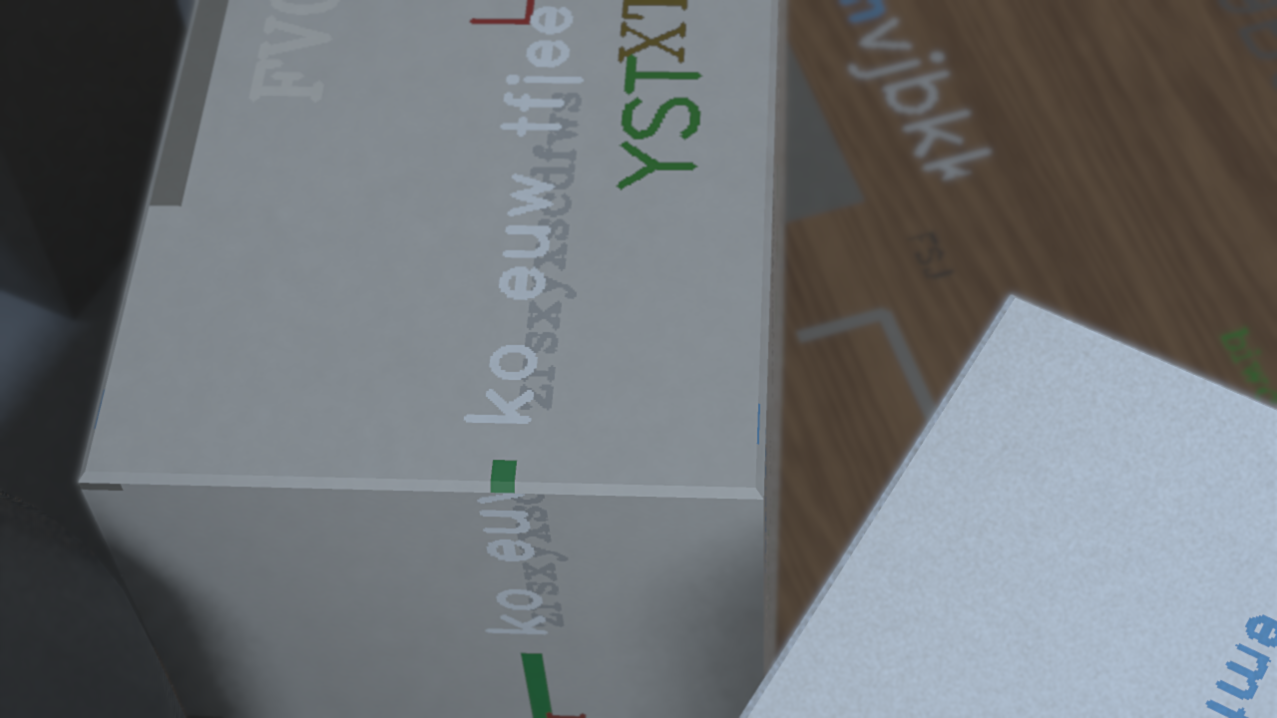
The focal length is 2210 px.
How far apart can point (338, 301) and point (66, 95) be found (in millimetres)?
224

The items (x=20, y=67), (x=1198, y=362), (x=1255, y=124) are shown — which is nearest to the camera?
(x=20, y=67)

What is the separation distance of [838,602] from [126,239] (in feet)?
1.017

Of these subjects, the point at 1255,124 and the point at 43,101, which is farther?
the point at 1255,124

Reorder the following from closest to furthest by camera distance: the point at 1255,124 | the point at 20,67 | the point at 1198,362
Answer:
the point at 20,67 → the point at 1198,362 → the point at 1255,124

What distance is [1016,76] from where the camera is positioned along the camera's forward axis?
0.499m

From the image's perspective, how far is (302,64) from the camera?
24.2 centimetres

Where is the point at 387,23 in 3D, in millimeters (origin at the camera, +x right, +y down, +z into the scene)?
(-28, -37, 245)

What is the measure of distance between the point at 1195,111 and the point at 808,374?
0.369 feet

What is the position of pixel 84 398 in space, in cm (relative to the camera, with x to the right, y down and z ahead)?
(-11.2, 0.8, 44.6)

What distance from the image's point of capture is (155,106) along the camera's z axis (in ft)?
1.499

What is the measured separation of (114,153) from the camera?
17.69 inches

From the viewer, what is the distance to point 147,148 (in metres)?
0.460

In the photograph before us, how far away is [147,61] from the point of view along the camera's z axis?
44.8 centimetres

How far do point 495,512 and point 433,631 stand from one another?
2.6cm

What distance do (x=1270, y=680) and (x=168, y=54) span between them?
32.5 centimetres

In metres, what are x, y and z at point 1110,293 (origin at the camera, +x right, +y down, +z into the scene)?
(0.099, -0.014, 0.462)

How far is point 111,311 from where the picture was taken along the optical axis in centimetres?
45.9

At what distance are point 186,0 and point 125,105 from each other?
7.2cm

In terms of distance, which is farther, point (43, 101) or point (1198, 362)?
point (1198, 362)

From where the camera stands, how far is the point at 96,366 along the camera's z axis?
0.451 meters

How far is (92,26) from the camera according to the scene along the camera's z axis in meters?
0.427
